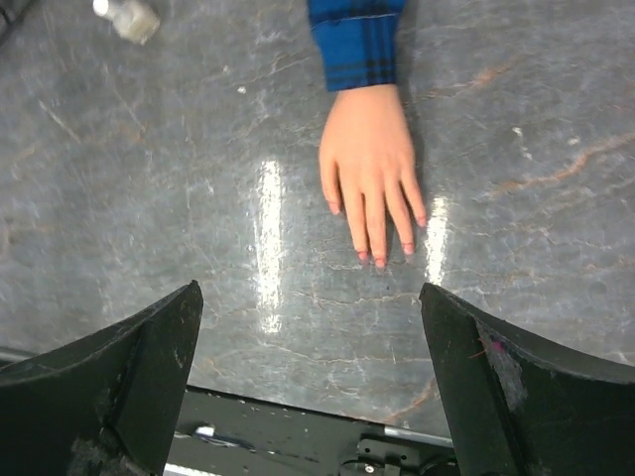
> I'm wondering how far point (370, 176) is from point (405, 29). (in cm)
13.9 cm or so.
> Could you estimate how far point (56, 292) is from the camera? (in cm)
The depth is 50.3 cm.
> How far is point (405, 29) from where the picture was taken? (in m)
The depth is 0.351 m.
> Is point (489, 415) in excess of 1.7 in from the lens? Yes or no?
Yes
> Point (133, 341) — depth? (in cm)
Roughly 9.4 cm.
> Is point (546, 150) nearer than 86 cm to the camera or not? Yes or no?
Yes
